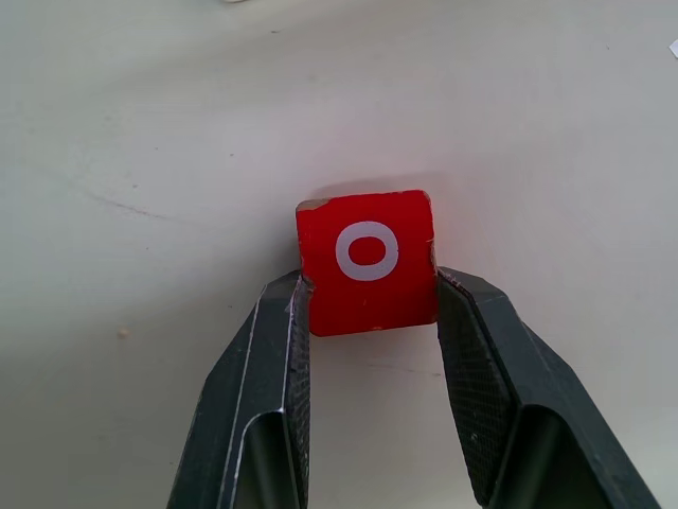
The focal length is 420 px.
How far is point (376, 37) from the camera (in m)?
0.110
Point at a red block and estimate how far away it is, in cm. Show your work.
Position in the image: (366, 244)
Opposite edges: (361, 195), (376, 329)
Apparent size = √((376 − 361)² + (329 − 195)²) = 135 px
Real size ≈ 3.1 cm
Distance from the camera = focal length × real size / apparent size = 420 × 3.1 / 135 = 9.6 cm
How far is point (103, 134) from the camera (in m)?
0.107
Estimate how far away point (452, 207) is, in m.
0.112
